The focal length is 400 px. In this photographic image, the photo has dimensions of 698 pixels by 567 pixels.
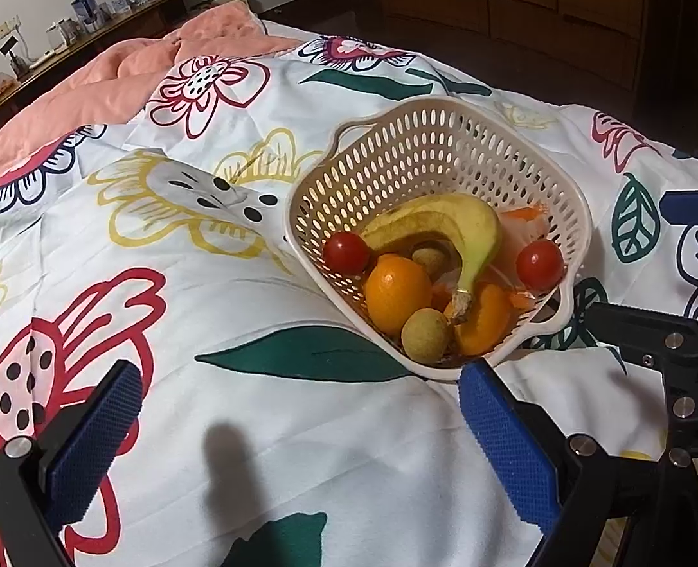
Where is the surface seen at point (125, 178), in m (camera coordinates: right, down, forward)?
(-0.171, -0.080, 0.261)

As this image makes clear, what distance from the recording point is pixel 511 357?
0.198 meters

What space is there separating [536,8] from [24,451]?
192.8 centimetres

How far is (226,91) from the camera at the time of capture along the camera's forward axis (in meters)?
0.430

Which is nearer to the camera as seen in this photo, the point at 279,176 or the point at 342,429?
the point at 342,429

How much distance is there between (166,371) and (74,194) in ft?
0.701

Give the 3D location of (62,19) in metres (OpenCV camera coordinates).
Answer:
(-1.695, -1.595, 1.514)

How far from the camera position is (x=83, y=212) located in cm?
23.7

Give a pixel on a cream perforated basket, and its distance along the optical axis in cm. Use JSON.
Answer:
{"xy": [437, 140], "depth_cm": 28.5}

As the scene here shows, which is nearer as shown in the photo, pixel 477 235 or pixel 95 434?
pixel 95 434

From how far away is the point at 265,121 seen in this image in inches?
15.67

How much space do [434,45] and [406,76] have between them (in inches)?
73.03

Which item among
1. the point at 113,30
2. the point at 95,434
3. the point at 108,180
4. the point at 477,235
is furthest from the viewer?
the point at 113,30

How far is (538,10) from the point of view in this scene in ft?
4.146

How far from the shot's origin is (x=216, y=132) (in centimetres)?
41.2

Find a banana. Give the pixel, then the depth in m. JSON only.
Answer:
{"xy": [463, 224], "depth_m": 0.217}

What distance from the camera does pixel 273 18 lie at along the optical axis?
8.416ft

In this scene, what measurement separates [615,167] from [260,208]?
324mm

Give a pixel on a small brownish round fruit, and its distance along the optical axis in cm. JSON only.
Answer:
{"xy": [425, 337], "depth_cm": 19.4}

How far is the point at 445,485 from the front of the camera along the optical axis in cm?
10.8
